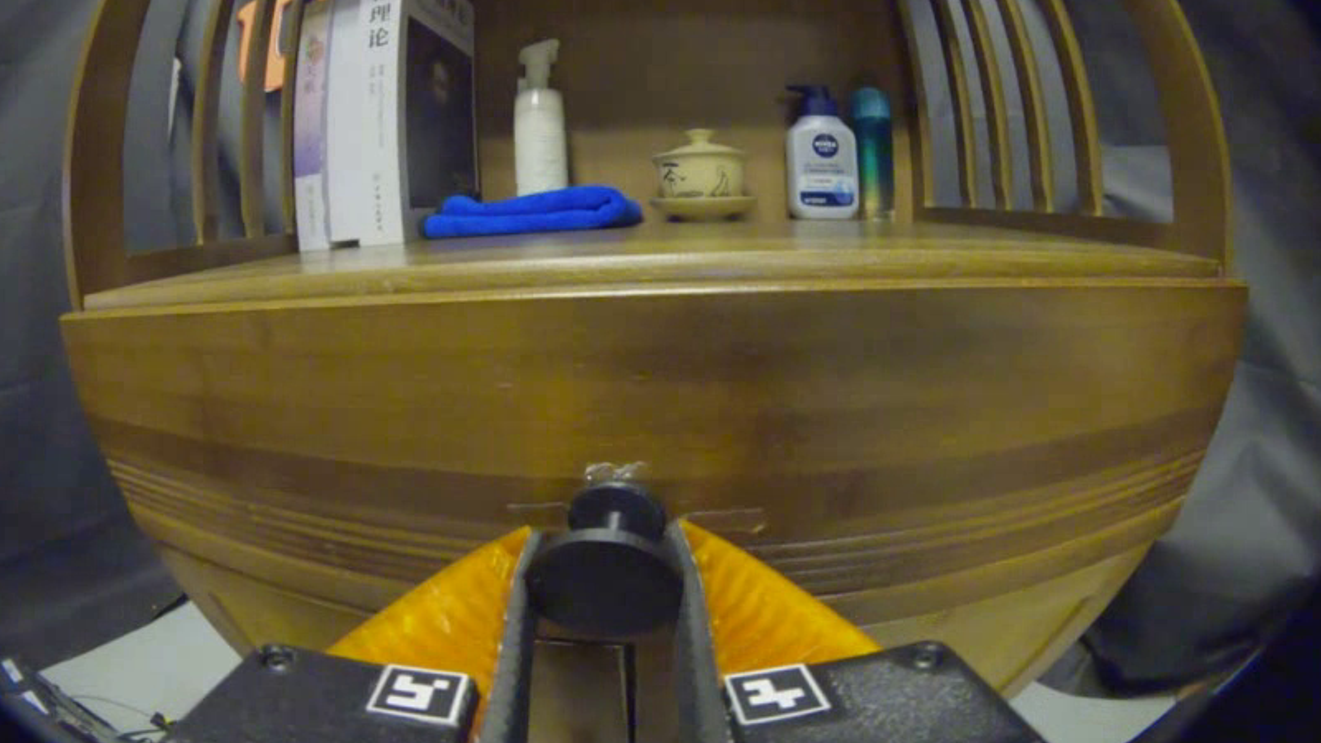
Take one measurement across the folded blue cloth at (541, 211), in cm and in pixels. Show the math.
True span ≈ 14.5 cm
Endpoints: (424, 220), (638, 204)
Span in the image = √((638 − 424)² + (220 − 204)²) = 215 px
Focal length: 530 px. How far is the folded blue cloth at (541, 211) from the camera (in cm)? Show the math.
Distance = focal length × true span / span in the image = 530 × 14.5 / 215 = 35.7 cm
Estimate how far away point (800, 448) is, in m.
0.133
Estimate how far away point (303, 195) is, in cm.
33.7
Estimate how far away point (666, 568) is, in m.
0.106
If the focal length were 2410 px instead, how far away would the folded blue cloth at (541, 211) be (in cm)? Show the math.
Distance = focal length × true span / span in the image = 2410 × 14.5 / 215 = 162.5 cm
